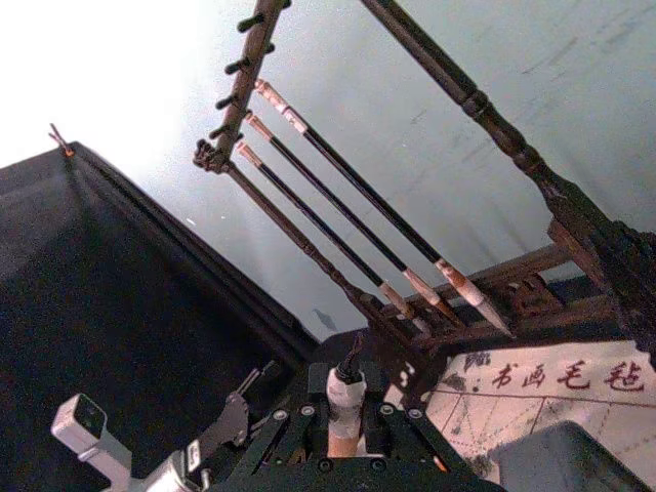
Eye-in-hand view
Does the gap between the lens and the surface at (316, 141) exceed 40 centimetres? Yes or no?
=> No
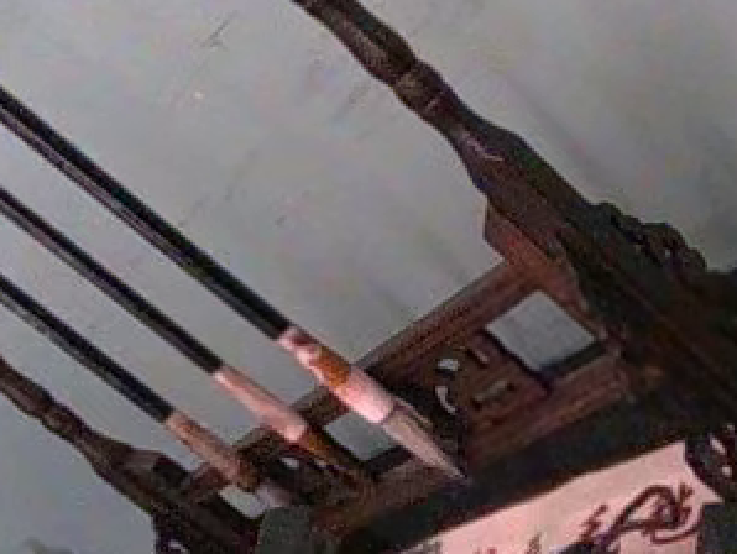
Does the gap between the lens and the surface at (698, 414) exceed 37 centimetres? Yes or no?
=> No
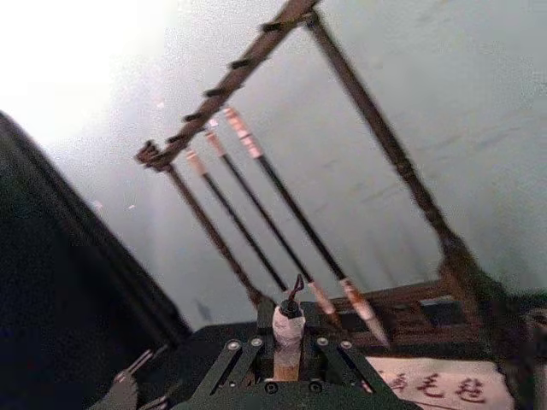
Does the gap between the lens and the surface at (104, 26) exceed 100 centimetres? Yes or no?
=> No
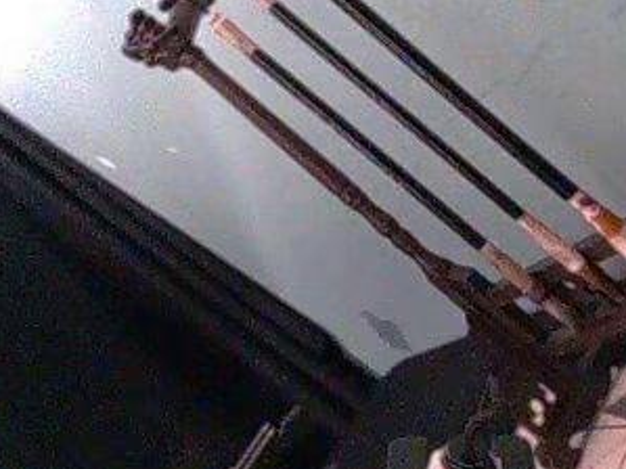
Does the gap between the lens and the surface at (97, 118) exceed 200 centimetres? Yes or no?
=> No
